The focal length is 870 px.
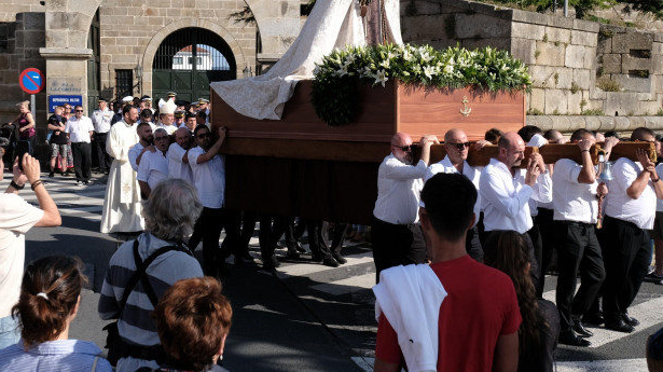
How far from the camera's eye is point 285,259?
10906 millimetres

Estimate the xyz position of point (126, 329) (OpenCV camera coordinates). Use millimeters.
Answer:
(-931, 651, 3983)

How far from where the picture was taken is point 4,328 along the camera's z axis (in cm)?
466

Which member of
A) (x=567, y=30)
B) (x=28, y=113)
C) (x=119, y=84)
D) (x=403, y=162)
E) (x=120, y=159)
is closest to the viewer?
(x=403, y=162)

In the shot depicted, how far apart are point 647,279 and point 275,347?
5098mm

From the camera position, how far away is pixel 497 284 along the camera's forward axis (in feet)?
10.1

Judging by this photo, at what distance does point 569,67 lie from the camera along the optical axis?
41.2ft

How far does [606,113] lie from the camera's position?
1348cm

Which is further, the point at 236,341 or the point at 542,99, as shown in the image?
the point at 542,99

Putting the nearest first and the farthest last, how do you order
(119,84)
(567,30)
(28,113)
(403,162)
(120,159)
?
(403,162) < (120,159) < (567,30) < (28,113) < (119,84)

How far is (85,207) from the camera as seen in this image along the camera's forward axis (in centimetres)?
1449

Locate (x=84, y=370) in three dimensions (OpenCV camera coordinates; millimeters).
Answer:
(-856, 639, 3047)

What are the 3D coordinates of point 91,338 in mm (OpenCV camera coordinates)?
(-1965, 1241, 7170)

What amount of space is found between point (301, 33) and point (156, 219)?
184 inches

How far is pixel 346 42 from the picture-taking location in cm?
832

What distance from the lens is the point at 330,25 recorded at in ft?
26.6

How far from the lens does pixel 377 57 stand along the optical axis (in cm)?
702

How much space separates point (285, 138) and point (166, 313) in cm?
540

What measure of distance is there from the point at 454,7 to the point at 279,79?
189 inches

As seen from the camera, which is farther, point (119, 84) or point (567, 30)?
point (119, 84)

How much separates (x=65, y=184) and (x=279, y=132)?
1096 cm

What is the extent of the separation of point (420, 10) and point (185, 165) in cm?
488

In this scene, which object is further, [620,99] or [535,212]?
[620,99]
